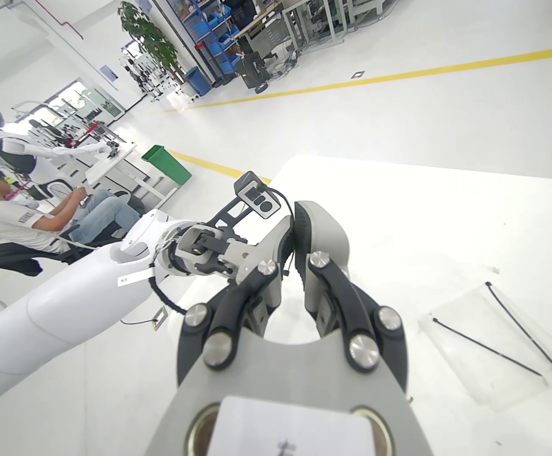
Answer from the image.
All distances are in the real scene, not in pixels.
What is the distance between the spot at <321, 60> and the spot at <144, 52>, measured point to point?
4.50 metres
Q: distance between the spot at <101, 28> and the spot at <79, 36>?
0.49 metres
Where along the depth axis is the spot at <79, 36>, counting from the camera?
4.13 metres
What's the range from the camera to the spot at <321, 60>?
2.88 metres
